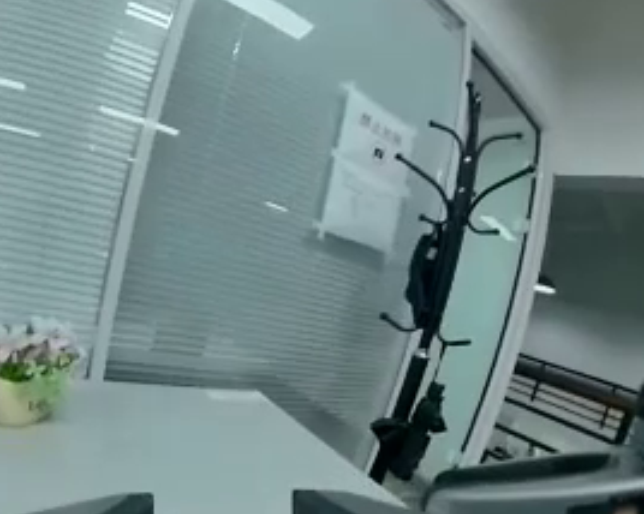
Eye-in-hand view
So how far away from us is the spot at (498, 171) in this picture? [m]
roughly 1.768 meters
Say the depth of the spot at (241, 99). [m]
roughly 0.889 meters
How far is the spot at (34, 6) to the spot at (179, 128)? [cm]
roughly 43.8 centimeters
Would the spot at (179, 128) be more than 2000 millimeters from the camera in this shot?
no
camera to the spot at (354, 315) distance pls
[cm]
roughly 118.3 centimeters
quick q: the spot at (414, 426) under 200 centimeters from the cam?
yes
